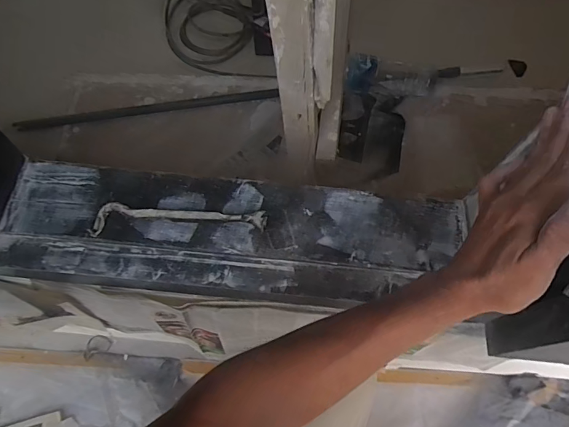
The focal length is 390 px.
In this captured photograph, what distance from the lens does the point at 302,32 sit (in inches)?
19.74

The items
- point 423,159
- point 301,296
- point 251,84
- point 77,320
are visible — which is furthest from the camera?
point 251,84

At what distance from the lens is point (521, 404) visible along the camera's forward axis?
780 millimetres

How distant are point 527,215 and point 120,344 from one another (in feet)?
2.535

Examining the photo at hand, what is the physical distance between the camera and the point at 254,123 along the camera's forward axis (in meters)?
1.011

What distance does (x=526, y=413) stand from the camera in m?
0.774

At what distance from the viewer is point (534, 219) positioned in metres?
0.275

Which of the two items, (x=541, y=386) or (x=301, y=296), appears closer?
(x=301, y=296)

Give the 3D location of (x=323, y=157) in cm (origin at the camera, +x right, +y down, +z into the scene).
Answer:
(6.6, -9.4, 66.0)

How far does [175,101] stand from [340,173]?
1.555 feet

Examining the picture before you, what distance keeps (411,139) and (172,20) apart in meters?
0.757

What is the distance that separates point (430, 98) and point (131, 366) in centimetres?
98.2

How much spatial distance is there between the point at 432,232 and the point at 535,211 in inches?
6.84

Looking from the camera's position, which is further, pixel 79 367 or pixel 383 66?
pixel 383 66

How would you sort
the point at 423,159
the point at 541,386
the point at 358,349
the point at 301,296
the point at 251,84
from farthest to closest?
the point at 251,84
the point at 423,159
the point at 541,386
the point at 301,296
the point at 358,349

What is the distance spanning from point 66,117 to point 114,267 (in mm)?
763

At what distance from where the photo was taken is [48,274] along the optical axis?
1.414 ft

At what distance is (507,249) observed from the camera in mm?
277

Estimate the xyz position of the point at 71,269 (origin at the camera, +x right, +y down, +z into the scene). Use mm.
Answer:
(-229, 60, 420)

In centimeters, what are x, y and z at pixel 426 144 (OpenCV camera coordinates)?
(36.8, -18.0, 100.6)

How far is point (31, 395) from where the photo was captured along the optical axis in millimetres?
755

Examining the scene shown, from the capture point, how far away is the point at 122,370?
78.7 cm
